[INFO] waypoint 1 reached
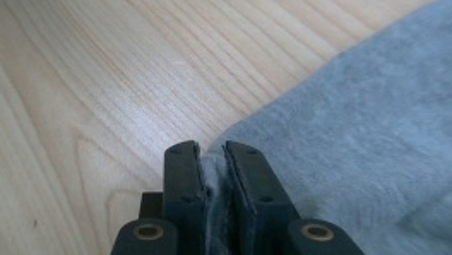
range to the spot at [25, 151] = 0.13 m
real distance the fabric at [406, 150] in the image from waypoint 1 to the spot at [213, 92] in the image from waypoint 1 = 0.07 m
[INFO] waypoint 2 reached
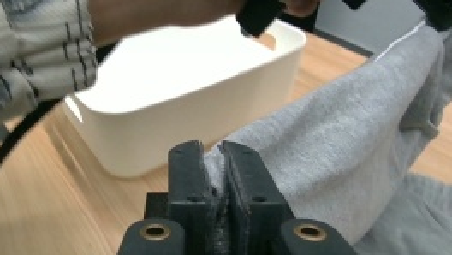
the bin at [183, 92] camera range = 0.35 m
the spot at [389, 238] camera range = 0.32 m
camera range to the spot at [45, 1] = 0.16 m
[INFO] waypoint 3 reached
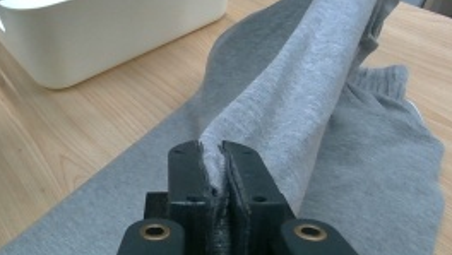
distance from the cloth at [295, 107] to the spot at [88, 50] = 0.26 m
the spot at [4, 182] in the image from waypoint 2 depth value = 0.38 m
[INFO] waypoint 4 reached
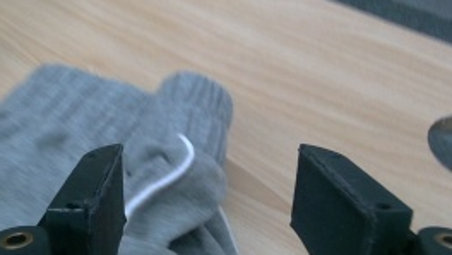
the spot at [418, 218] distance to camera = 0.22 m
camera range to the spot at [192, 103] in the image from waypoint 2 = 0.37 m
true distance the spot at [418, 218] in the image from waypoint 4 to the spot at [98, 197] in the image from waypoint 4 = 0.20 m
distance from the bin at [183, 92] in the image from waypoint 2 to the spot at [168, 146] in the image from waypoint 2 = 0.07 m
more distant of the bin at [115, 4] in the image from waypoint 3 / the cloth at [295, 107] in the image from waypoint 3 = The bin
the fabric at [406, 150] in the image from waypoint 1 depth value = 0.12 m
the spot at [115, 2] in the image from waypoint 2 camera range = 0.19 m
